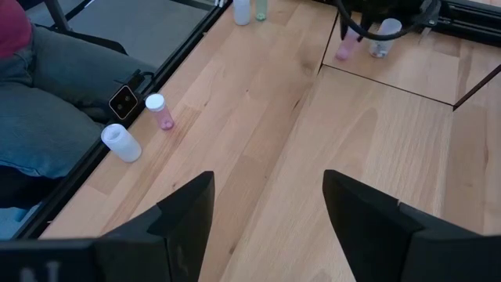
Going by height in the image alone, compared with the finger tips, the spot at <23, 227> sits lower.
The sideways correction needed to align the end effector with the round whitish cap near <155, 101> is 14.7 cm to the left.
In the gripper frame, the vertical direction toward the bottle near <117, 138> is down.
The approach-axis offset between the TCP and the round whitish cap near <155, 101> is 25.9 cm.
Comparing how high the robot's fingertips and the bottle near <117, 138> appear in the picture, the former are lower.
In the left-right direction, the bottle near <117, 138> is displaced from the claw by 18.7 cm to the left.
